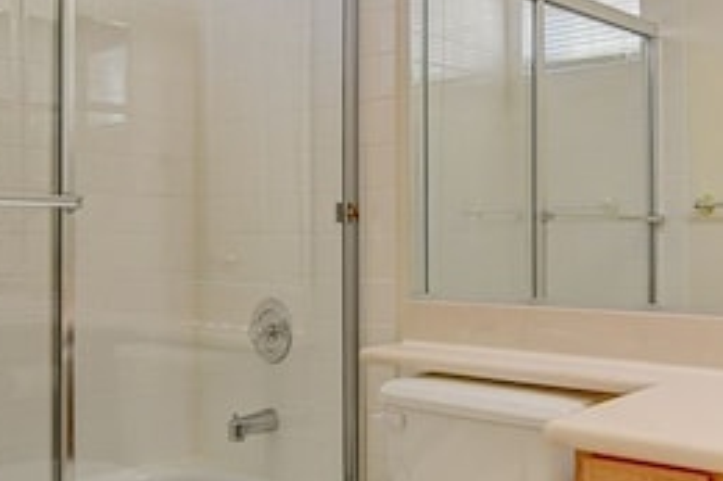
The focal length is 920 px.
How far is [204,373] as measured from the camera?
266cm

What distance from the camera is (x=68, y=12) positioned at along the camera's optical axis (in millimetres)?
2263

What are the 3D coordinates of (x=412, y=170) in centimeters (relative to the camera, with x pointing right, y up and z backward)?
(13, 17, -225)

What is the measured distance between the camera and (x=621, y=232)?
1835mm

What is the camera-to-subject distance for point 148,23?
8.50 ft

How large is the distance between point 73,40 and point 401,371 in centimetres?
111

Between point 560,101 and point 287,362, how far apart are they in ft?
3.44

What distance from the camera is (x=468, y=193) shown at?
219cm

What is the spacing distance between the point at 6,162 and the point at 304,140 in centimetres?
72

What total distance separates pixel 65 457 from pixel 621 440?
1477 millimetres

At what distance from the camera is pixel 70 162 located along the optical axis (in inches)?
87.4

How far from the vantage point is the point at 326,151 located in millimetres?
2432

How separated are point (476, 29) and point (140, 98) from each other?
972mm

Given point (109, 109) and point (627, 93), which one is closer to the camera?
point (627, 93)

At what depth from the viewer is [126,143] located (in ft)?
8.43

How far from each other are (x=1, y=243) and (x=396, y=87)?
3.45 feet

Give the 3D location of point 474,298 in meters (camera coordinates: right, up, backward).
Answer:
(0.26, -0.13, -2.09)

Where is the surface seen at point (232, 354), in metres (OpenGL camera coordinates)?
(-0.34, -0.31, -2.62)

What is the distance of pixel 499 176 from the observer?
2.14 metres
